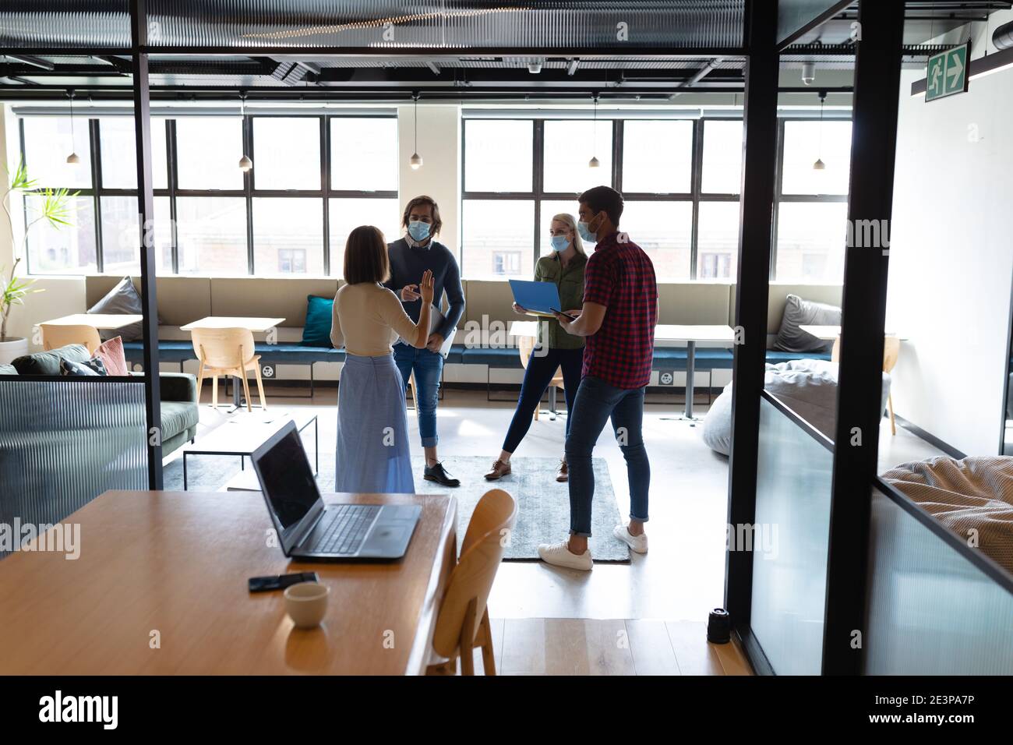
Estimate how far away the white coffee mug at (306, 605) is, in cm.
157.8
